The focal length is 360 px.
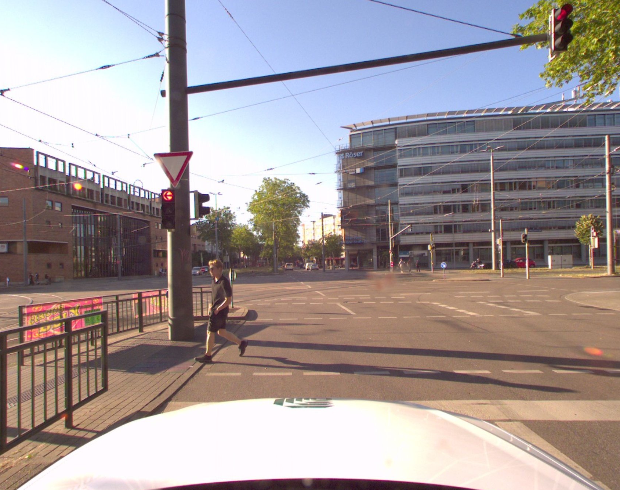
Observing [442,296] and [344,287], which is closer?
[442,296]

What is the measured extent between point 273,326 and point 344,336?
2.08m

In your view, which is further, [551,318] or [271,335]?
[551,318]

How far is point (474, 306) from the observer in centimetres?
1232

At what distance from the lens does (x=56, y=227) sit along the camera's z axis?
56.6m

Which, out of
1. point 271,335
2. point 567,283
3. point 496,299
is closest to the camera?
point 271,335

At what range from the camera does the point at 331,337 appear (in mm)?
7444

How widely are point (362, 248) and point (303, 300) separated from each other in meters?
49.7

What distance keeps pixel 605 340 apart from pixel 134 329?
1029 cm

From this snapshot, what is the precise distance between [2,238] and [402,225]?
2432 inches

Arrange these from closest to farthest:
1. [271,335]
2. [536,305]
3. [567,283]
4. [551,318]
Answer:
1. [271,335]
2. [551,318]
3. [536,305]
4. [567,283]

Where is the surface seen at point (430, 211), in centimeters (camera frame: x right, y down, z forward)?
(1997, -536, 6019)

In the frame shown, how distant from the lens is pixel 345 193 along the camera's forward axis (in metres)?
65.5

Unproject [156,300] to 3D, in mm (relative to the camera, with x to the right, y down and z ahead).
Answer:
(-3997, 1421, 9060)

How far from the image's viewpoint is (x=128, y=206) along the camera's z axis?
7832 centimetres

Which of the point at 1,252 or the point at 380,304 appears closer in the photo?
the point at 380,304

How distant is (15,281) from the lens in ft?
168

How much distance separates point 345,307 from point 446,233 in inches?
2046

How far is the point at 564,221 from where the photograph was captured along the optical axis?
58.9m

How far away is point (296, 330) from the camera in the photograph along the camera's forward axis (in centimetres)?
822

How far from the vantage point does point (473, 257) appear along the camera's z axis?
195 feet

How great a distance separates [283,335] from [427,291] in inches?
479

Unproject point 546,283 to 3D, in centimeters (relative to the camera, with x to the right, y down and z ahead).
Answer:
(1399, 227, 2149)
